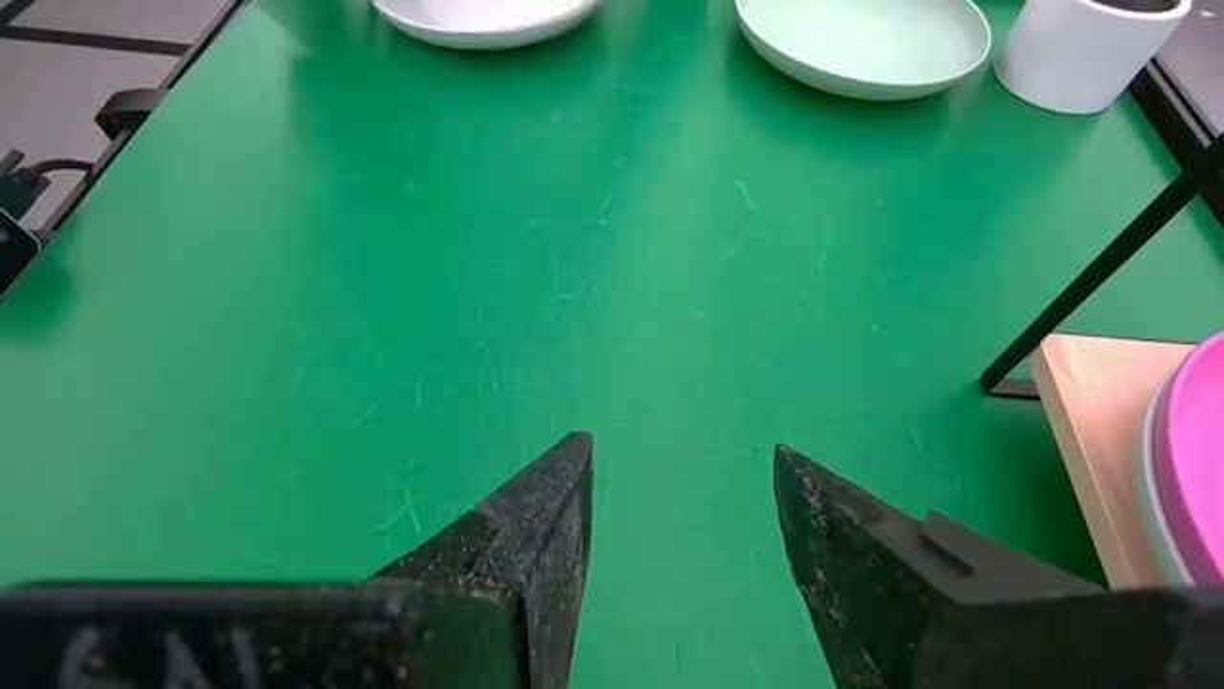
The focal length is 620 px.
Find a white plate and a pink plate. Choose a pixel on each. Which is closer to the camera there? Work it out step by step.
White plate: at (865, 48), depth: about 48.3 cm
Pink plate: at (1192, 420), depth: about 22.4 cm
Comparison: 22.4 < 48.3
Closer: pink plate
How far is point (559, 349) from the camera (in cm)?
31.8
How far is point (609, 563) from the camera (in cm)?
26.0
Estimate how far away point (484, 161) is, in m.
0.392
